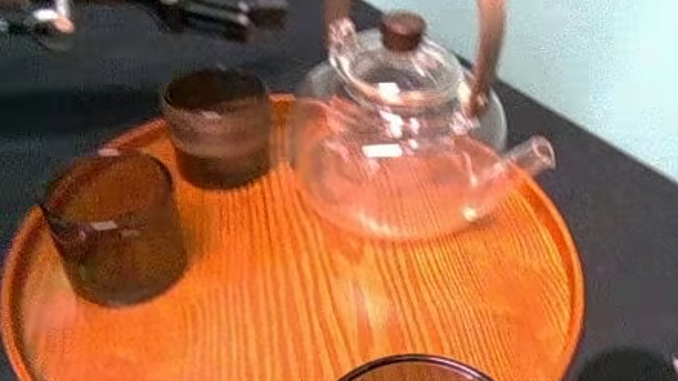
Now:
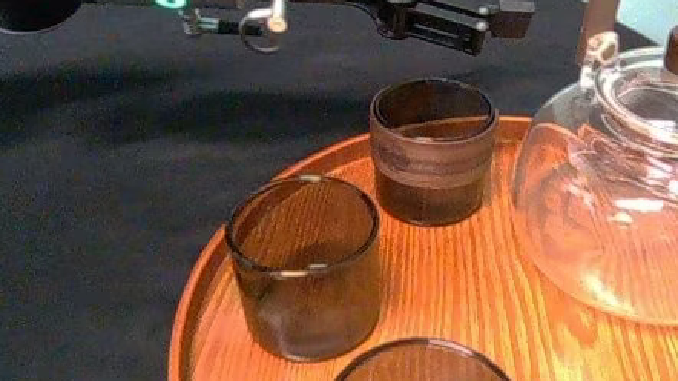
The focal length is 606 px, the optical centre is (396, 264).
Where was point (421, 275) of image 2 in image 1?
[221, 229]
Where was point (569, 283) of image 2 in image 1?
[341, 219]
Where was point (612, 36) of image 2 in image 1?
[348, 24]
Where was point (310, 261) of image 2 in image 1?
[123, 228]
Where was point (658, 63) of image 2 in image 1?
[379, 42]
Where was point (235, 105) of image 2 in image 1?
[34, 102]
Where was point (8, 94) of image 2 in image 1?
out of view
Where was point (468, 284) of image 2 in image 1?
[262, 231]
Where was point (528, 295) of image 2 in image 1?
[310, 234]
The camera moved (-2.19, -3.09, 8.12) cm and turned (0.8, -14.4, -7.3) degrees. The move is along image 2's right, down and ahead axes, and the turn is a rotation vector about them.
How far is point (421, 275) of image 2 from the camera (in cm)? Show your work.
Same point in image 1: (221, 229)
Lens distortion: small
With the camera's turn undone = (221, 229) rotated by (-0.8, 14.4, 7.3) degrees = (383, 227)
Shift in y = 227 - 275 = -48 px
Pixels from centre = 227 - 264 = -37 px
Depth = (focal length * move down - pixels from centre * move ahead) / shift = (606 * (-3.09) - (-37) * 8.12) / (-48) = (-1872.54 - (-300.44)) / (-48) = -1572.1 / (-48) = 32.8 cm
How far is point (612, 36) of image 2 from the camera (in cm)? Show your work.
Same point in image 1: (348, 24)
Lens distortion: small
With the camera's turn undone = (348, 24) rotated by (-0.8, 14.4, 7.3) degrees = (532, 35)
Shift in x = 532 - 612 = -80 px
Pixels from centre = 532 - 396 = 136 px
Depth = (focal length * move right - pixels from centre * move ahead) / shift = (606 * (-2.19) - 136 * 8.12) / (-80) = (-1327.14 - 1104.32) / (-80) = -2431.46 / (-80) = 30.4 cm
